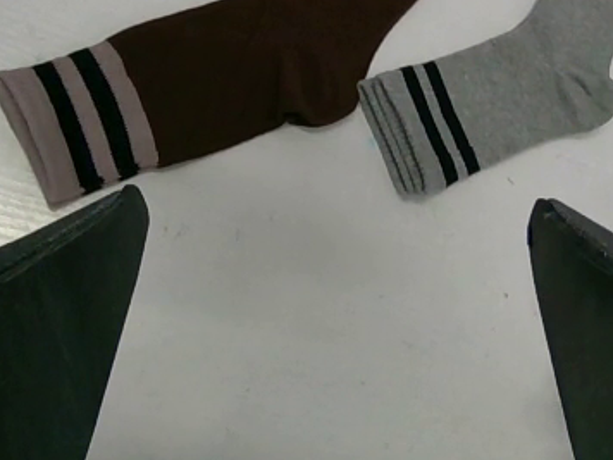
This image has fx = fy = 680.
Operator: If I poke the left side of the grey sock at pixel 452,116, as seen in the image, does it move closer to the dark striped cuff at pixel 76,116?
Robot: no
Operator: Seen from the camera, does reaching the dark striped cuff from its right put the hand between the grey sock at pixel 452,116 and the dark striped cuff?
Robot: yes
